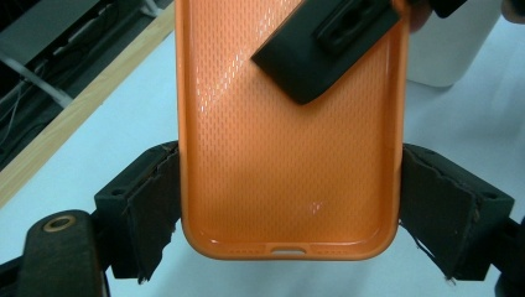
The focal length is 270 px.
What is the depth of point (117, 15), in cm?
184.7
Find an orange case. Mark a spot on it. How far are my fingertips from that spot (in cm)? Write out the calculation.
Where the fingertips would meet: pixel (285, 166), depth ≈ 11.4 cm
Orange case: pixel (290, 165), depth ≈ 9.1 cm
Forward = object depth − fingertip depth = 9.1 − 11.4 = -2.3 cm
Right of the fingertips ≈ 0.0 cm
Down from the fingertips ≈ -0.2 cm
Total distance = √(forward² + right² + down²) = √((-2.3)² + 0.0² + (-0.2)²) = 2.3 cm
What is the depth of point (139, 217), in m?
0.062
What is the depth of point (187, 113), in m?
0.089
